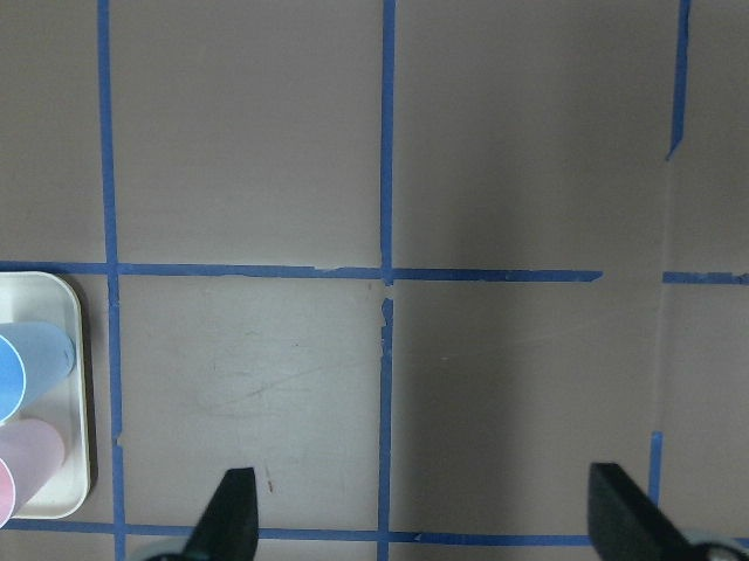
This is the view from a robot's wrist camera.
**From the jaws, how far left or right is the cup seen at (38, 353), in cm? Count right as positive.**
-28.2

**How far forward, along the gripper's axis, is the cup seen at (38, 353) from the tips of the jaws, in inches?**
10.5

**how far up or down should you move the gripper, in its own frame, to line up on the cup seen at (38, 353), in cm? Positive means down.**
2.7

